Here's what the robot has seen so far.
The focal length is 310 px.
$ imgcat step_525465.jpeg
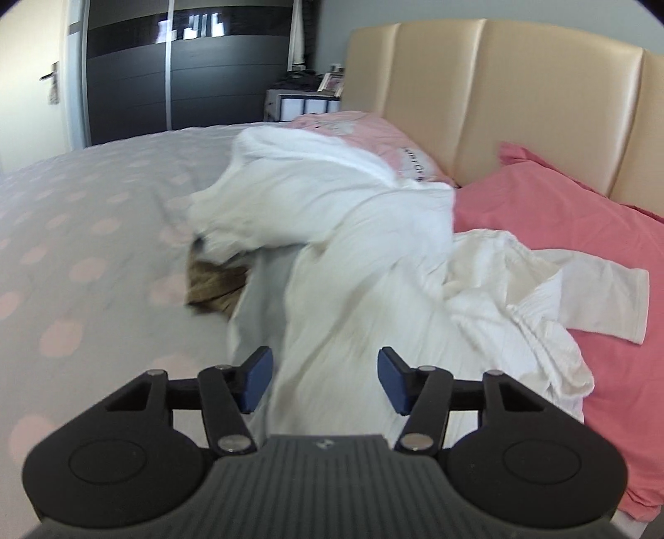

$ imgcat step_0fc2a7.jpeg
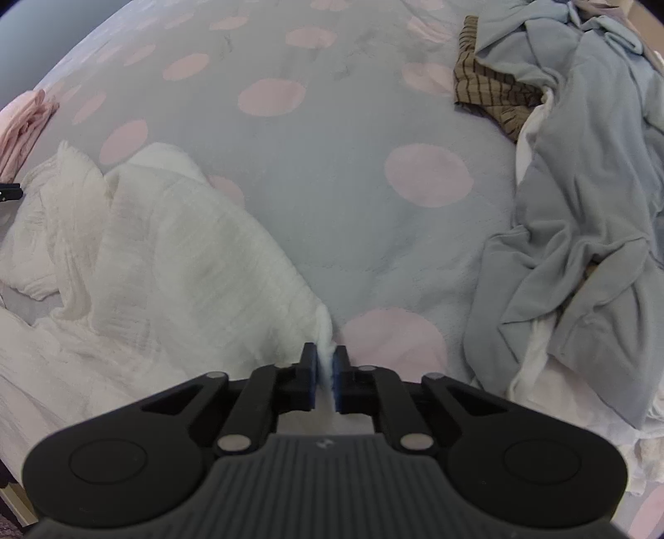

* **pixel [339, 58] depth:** 0.307 meters.
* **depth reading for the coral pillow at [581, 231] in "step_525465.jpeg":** 0.299 meters.
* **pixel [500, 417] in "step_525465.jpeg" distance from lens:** 0.059 meters.
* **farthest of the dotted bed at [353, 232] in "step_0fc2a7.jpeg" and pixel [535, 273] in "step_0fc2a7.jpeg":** The dotted bed at [353, 232] in "step_0fc2a7.jpeg".
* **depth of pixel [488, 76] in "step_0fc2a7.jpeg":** 0.230 meters.
